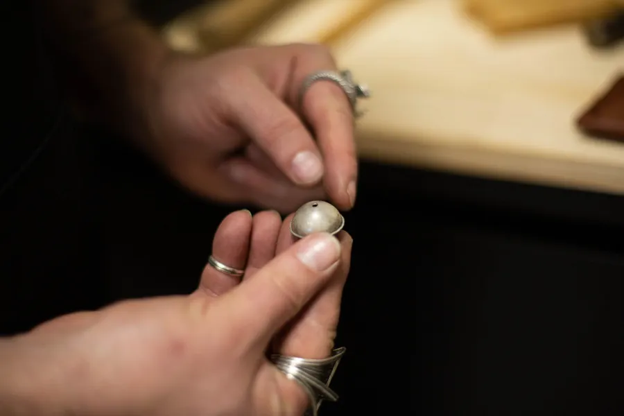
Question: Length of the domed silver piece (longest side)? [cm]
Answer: 2.0 centimetres

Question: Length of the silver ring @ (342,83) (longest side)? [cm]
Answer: 3.0 centimetres

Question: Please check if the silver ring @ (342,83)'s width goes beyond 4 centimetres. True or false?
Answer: False

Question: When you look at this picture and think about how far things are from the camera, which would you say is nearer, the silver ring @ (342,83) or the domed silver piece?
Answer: The domed silver piece

